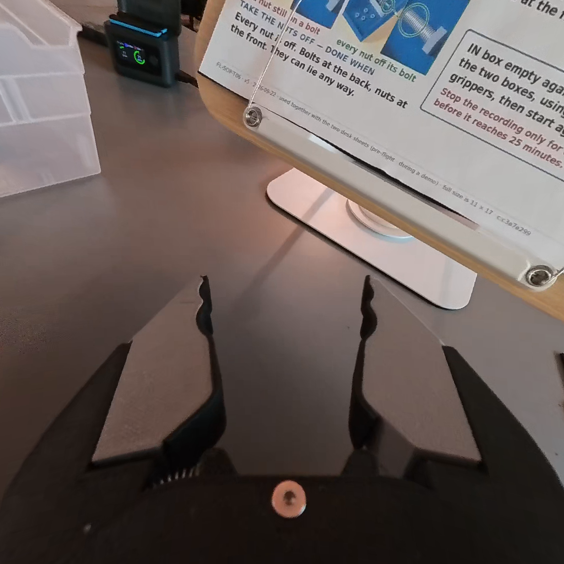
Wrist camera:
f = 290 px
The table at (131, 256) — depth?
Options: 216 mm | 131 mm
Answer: 216 mm
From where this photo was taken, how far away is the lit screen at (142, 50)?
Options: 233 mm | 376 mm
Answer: 376 mm
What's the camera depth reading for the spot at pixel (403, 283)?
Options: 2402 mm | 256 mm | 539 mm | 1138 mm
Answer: 256 mm
